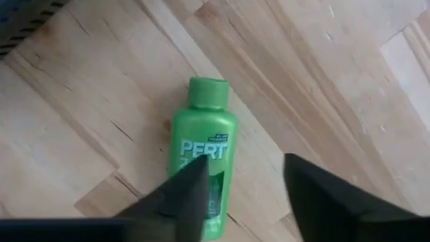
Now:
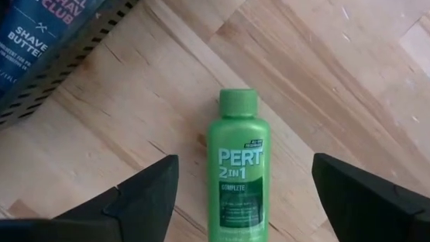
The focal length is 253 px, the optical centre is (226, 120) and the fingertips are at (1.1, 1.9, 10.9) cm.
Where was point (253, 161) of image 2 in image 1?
[216, 156]
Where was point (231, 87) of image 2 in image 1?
[203, 74]
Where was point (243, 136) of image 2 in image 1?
[209, 129]
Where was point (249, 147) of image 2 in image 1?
[214, 141]
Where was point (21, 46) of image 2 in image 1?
out of view
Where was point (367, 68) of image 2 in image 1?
[344, 72]
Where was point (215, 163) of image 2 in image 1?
[176, 153]
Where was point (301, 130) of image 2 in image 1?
[270, 127]
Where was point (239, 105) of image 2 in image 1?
[209, 97]
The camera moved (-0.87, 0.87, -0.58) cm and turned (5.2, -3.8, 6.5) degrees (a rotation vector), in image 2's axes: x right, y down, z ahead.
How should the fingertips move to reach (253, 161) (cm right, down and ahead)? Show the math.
Match in image 1: (216, 156)
Lens distortion: small
Without the rotation = (216, 156) rotated by (-5.2, 3.8, -6.5) degrees = (238, 180)
Parallax in y = 180 - 161 = 19 px
Pixels from centre = 180 - 120 = 60 px
Depth = (focal length * move down - pixels from centre * move ahead) / parallax = (253 * 0.87 - 60 * (-0.58)) / 19 = (220.11 - (-34.8)) / 19 = 254.91 / 19 = 13.4 cm
Right of the camera = (x - centre x) * depth / focal length = (253 - 226) * 13.4 / 253 = 1.4 cm
Down from the camera = (y - centre y) * depth / focal length = (161 - 120) * 13.4 / 253 = 2.2 cm
From the fingertips = (right, down, depth) - fingertips = (1.4, 2.2, 13.4) - (1.1, 1.9, 10.9) = (0.3, 0.3, 2.5) cm
If I closed now, would that point be between the fingertips? no
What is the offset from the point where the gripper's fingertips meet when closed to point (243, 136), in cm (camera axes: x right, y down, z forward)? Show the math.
Match in image 1: (209, 129)
Lens distortion: small
Without the rotation = (209, 129) rotated by (-5.2, 3.8, -6.5) degrees = (228, 153)
Parallax in y = 153 - 136 = 17 px
Pixels from centre = 153 - 120 = 33 px
Depth = (focal length * move down - pixels from centre * move ahead) / parallax = (253 * 0.87 - 33 * (-0.58)) / 17 = (220.11 - (-19.14)) / 17 = 239.25 / 17 = 14.1 cm
Right of the camera = (x - centre x) * depth / focal length = (243 - 226) * 14.1 / 253 = 0.9 cm
Down from the camera = (y - centre y) * depth / focal length = (136 - 120) * 14.1 / 253 = 0.9 cm
From the fingertips = (right, down, depth) - fingertips = (0.9, 0.9, 14.1) - (1.1, 1.9, 10.9) = (-0.2, -1.0, 3.2) cm
If I closed now, would that point be between the fingertips? no
